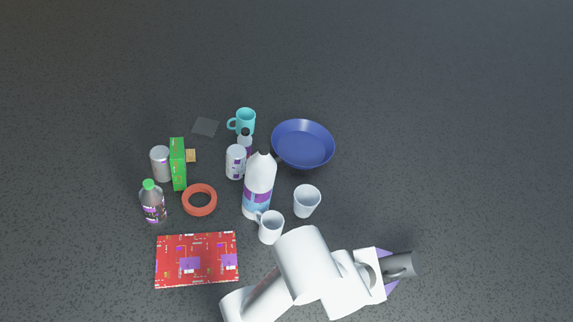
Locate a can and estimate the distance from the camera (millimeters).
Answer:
(160, 163), 1193 millimeters

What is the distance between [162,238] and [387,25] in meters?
1.650

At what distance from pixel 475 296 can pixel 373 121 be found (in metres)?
0.755

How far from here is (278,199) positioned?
130.4cm

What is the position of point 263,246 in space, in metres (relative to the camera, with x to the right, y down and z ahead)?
(-0.072, 0.265, 1.187)

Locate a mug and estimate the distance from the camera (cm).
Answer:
(400, 265), 105.8 cm

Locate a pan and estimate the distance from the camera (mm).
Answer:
(302, 144), 1470 mm

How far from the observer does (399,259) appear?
41.98 inches

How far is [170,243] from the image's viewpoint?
1.141 meters

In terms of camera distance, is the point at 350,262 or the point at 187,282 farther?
the point at 187,282

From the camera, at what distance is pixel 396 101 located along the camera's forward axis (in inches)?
67.47

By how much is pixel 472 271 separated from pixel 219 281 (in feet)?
2.640

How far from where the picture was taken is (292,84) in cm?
168.4

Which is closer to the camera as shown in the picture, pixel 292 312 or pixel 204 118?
pixel 292 312

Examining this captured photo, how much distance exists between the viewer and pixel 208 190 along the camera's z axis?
1257mm

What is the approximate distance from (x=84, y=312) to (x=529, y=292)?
131.7 centimetres

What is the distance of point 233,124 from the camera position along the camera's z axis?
1.487 meters

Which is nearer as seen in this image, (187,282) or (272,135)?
(187,282)

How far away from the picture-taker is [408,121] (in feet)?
5.391

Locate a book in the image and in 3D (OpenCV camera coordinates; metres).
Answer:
(196, 259), at (-0.264, 0.288, 1.120)

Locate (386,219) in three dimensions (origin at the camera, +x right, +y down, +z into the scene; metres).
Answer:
(0.342, 0.200, 1.316)
